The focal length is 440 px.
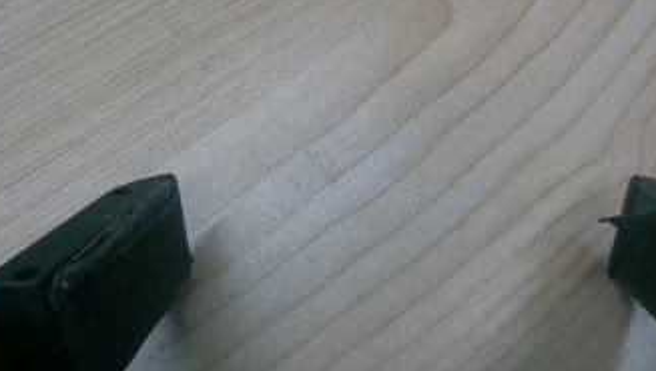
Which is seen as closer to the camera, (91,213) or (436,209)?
(91,213)

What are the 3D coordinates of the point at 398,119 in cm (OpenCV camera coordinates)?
(1.8, -1.7, 11.0)

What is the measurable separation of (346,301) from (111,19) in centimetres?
10.4

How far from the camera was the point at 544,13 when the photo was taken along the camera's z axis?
0.120 metres

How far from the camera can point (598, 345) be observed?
0.276ft

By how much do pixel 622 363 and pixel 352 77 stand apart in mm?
91

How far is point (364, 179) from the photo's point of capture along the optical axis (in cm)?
10.4

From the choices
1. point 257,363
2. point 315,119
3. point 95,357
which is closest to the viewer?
point 95,357

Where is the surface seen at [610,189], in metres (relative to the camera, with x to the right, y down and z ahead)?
(0.067, 0.001, 0.098)

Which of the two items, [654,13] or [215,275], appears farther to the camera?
[654,13]

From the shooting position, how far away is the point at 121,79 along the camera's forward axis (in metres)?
0.121

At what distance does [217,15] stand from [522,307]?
0.111 metres

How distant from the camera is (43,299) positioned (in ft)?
0.180

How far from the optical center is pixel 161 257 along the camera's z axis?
0.078 metres

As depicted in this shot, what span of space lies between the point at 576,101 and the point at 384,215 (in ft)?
0.195

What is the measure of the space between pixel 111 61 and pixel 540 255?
4.75 inches

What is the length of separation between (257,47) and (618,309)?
0.109 m

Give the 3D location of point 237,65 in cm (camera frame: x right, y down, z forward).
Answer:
(-2.4, -3.2, 12.0)

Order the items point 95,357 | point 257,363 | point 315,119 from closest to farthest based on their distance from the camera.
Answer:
point 95,357, point 257,363, point 315,119

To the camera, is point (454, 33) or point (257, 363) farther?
point (454, 33)

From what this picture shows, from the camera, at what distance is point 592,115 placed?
0.347 ft

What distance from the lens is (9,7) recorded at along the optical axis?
0.134 meters

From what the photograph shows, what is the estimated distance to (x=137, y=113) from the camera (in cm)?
11.6
